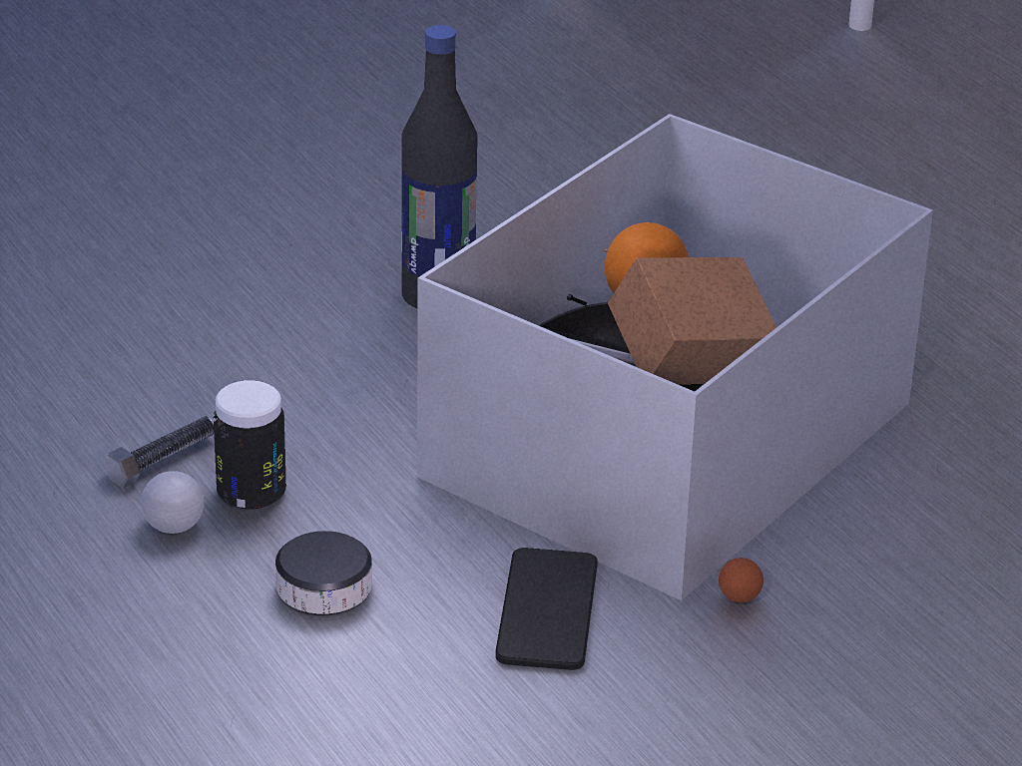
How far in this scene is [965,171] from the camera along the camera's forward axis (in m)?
3.12

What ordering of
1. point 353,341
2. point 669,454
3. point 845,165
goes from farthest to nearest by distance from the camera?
point 845,165
point 353,341
point 669,454

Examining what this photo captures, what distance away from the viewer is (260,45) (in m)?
3.33

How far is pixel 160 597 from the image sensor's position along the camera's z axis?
2.44m

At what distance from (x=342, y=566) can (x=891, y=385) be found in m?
0.59

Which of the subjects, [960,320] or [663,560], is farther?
[960,320]

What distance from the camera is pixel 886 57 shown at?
3.35m

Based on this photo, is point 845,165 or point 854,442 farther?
point 845,165

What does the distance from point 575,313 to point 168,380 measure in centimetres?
41.7

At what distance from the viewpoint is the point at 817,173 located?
2.66m

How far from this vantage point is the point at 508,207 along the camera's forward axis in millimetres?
3025

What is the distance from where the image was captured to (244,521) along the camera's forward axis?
2540mm

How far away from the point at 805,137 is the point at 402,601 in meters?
0.97

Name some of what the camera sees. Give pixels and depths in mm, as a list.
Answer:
- ball (741,579): 2431 mm
- box (689,315): 2462 mm

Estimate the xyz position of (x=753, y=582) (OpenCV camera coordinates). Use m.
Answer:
(0.213, 0.176, 2.433)

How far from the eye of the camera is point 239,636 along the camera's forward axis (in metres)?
2.40

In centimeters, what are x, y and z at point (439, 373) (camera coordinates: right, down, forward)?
(-6.5, -0.9, 252.0)

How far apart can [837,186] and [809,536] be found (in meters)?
0.35
